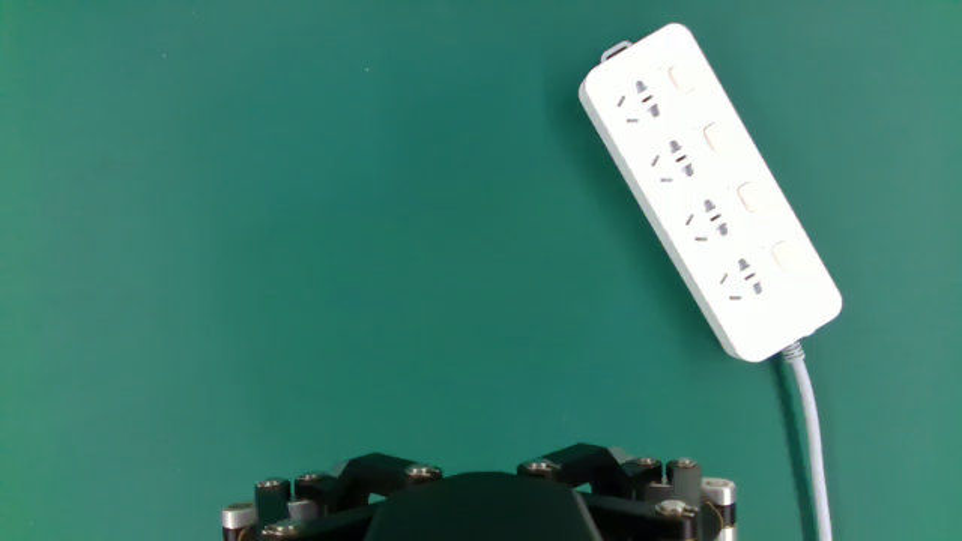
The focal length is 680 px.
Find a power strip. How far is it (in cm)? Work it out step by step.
Pixel: (669, 126)
Edges: (652, 224), (763, 161)
Span in pixels = sqrt((763 - 652)**2 + (224 - 161)**2) = 128 px
Real span ~ 7.8 cm
Depth = focal length * real span / span in pixels = 680 * 7.8 / 128 = 41.4 cm
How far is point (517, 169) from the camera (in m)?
0.45
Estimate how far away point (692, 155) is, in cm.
42.2
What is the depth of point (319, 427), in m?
0.45
